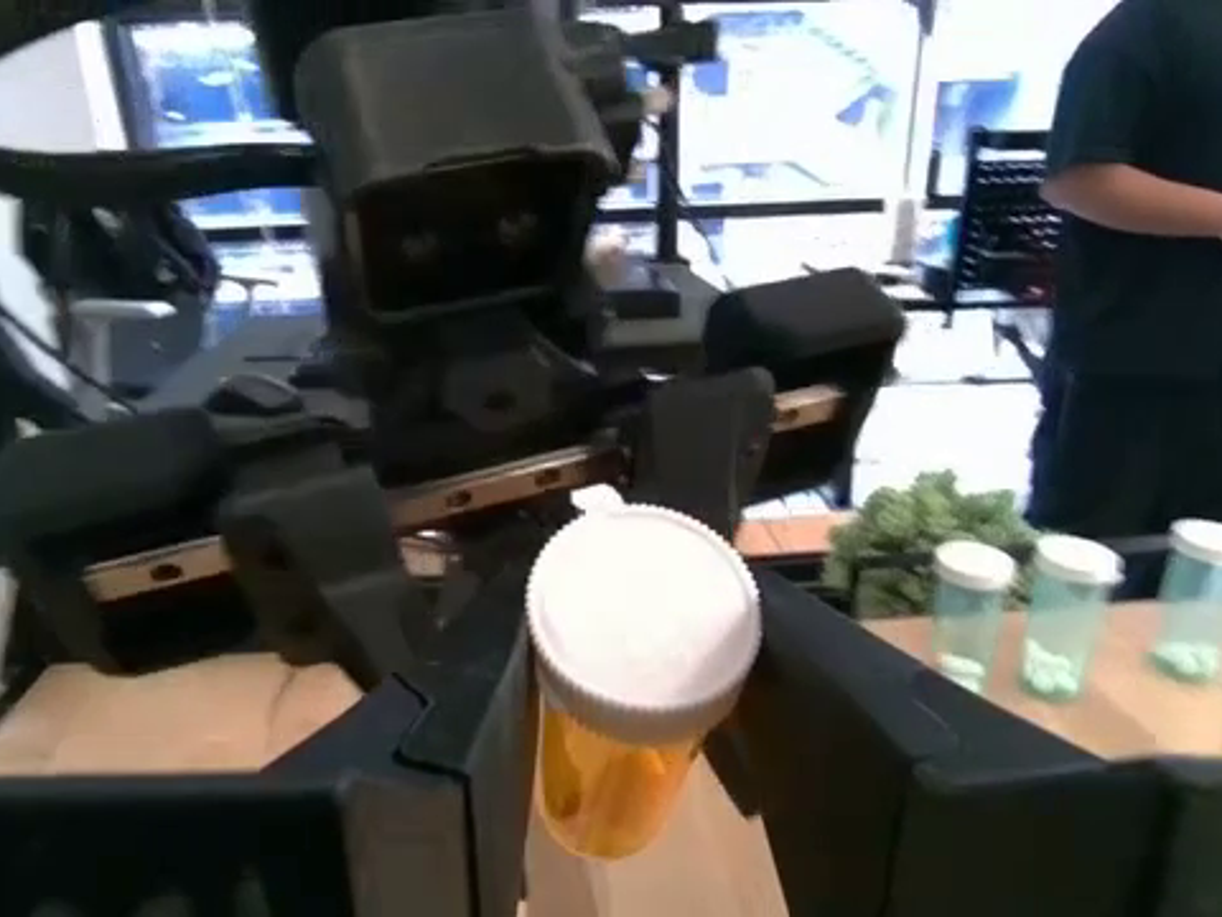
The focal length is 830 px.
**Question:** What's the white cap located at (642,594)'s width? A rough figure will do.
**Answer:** 1 in.

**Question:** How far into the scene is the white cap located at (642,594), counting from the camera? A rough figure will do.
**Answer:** 4 in.

